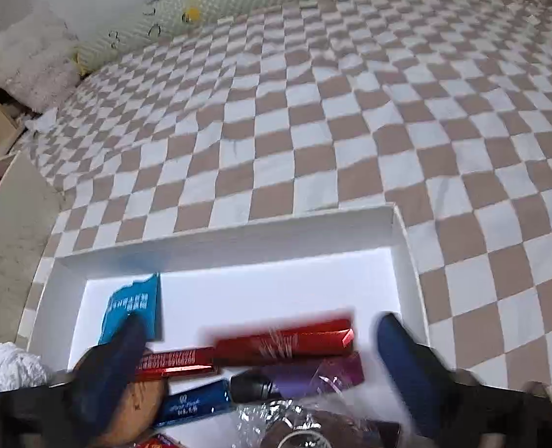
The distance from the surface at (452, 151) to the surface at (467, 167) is one inch.
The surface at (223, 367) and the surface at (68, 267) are eight inches apart.
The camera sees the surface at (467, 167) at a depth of nine inches.
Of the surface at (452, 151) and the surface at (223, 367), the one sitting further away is the surface at (452, 151).
